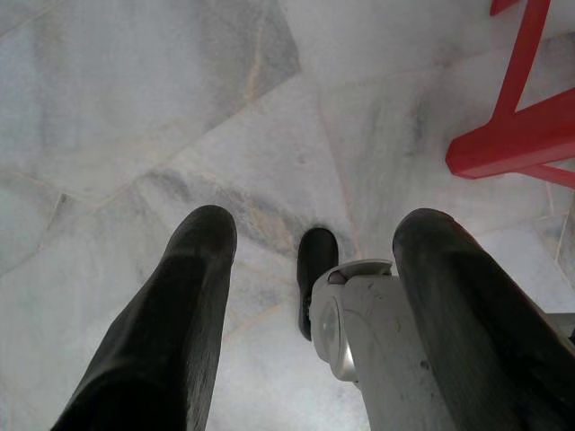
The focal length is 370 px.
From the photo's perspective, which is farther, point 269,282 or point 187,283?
point 269,282

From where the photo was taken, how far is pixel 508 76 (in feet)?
1.769

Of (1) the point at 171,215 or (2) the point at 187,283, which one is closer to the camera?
(2) the point at 187,283

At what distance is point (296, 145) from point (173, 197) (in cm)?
23.2

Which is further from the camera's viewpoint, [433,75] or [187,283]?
[433,75]

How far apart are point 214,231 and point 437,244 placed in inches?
2.12

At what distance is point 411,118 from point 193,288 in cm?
64.0

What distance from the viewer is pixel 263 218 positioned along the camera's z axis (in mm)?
633

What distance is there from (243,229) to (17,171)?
410 mm

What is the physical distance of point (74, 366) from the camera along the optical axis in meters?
0.626

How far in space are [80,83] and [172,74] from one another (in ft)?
0.534

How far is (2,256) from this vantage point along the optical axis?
0.626 meters

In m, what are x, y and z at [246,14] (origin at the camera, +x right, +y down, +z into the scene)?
(-0.073, -0.342, 0.627)

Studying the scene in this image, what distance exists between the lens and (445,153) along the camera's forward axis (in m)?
0.638

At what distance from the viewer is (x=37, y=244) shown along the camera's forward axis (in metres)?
0.627

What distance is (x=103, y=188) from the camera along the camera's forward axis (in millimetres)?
630

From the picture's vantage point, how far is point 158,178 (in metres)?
0.631

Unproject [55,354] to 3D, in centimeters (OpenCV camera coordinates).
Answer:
(-40.6, 24.8, 62.5)

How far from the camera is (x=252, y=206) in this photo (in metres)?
0.633

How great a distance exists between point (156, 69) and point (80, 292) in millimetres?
410

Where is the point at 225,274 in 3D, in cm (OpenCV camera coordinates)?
(-1.7, 1.6, 9.6)
